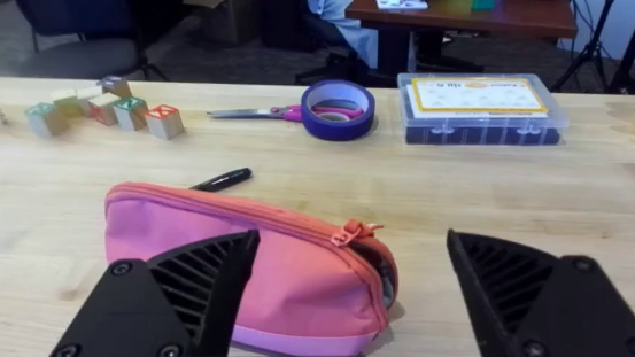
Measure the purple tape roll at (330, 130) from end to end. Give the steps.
True size ≈ 9.0 cm
Endpoints: (301, 110), (373, 110)
Size in the image = 373 - 301 = 72 px
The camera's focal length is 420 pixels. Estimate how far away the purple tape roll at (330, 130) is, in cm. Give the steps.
Distance from the camera = focal length * true size / size in the image = 420 * 9.0 / 72 = 52.5 cm
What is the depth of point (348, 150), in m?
0.509
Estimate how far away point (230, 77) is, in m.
2.619
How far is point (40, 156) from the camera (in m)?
0.503
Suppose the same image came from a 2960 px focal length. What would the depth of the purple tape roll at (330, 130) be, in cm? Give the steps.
Distance from the camera = focal length * true size / size in the image = 2960 * 9.0 / 72 = 370.0 cm
